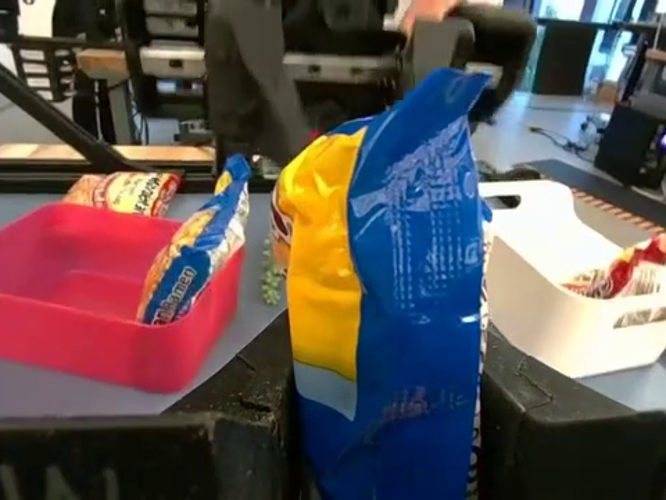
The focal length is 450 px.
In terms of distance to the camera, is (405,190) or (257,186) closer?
(405,190)

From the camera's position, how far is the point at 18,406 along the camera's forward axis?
288 mm

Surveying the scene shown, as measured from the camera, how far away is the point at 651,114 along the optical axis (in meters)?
2.79

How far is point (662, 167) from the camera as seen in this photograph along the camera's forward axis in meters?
2.88

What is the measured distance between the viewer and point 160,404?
297 millimetres

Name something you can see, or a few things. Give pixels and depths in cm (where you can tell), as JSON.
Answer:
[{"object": "red tray", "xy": [58, 300]}, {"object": "white bin", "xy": [587, 313], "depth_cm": 30.0}]

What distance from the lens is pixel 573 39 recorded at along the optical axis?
13.999 feet

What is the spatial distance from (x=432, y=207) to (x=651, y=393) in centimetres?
37.5

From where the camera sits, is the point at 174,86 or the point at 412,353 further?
the point at 174,86

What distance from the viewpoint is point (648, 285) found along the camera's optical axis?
0.30 meters

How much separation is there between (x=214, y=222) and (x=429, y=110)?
0.743 ft

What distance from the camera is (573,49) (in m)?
4.30

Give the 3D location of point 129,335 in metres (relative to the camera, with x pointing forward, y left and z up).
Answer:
(0.277, 0.124, -0.052)

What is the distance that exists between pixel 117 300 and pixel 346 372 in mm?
365

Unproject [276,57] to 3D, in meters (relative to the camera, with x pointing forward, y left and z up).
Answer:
(0.173, 0.022, 0.074)

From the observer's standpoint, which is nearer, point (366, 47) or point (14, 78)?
point (366, 47)

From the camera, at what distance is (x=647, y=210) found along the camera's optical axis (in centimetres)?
259.6

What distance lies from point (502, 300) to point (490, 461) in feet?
1.05
